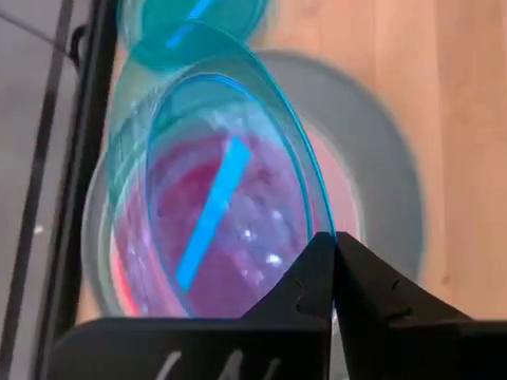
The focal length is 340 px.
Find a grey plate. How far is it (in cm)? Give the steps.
Pixel: (332, 101)
Opposite edges: (309, 58), (421, 258)
Span in the image = √((421 - 309)² + (258 - 58)²) = 229 px
Real span ≈ 17.0 cm
Distance = focal length · real span / span in the image = 340 · 17.0 / 229 = 25.2 cm
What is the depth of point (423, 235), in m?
0.219
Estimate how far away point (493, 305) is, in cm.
22.0
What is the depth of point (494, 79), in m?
0.246
